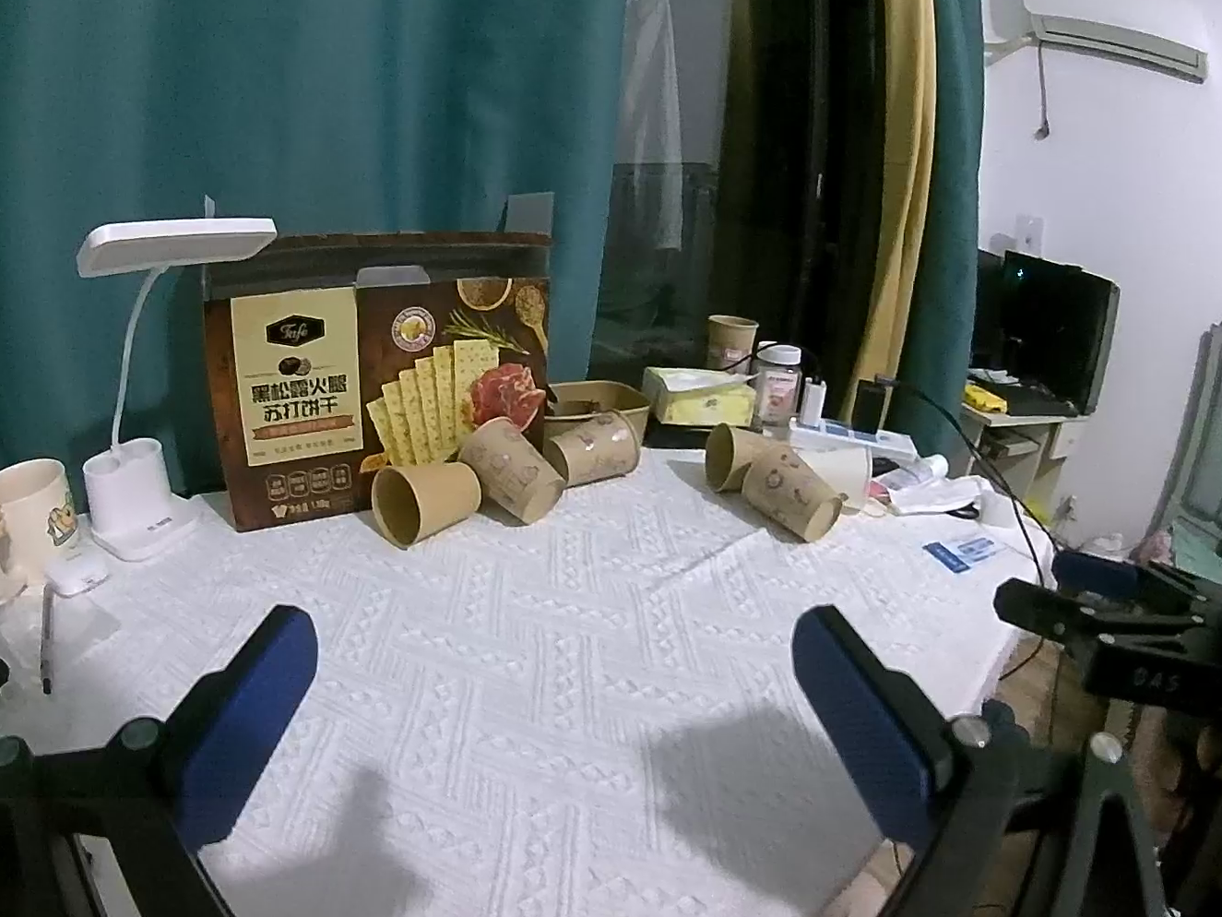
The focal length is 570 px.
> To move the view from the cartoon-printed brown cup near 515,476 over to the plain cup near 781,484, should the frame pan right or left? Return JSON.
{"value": "right"}
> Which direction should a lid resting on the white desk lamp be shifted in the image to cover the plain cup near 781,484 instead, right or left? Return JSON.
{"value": "right"}
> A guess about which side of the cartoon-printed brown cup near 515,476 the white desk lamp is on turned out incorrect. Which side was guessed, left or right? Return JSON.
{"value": "right"}
